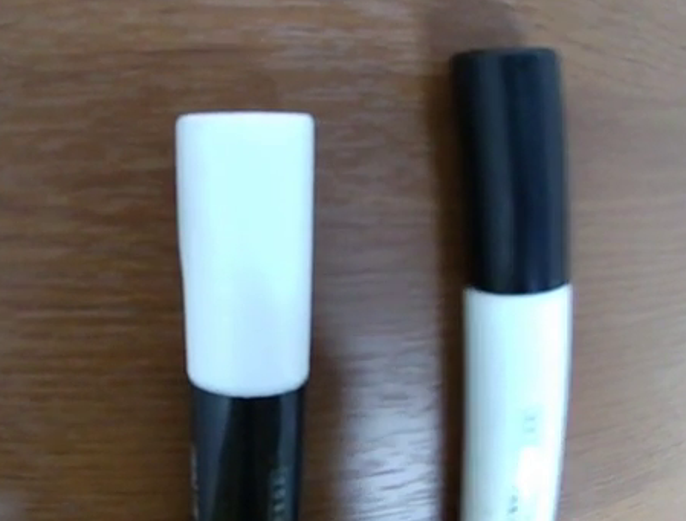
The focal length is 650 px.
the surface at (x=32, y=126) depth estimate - 71 mm
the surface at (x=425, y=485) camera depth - 97 mm
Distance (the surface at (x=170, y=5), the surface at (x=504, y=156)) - 45 mm
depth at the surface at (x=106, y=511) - 83 mm
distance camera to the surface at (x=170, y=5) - 73 mm
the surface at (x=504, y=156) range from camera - 76 mm
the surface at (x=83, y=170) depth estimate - 74 mm
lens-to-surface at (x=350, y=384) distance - 90 mm
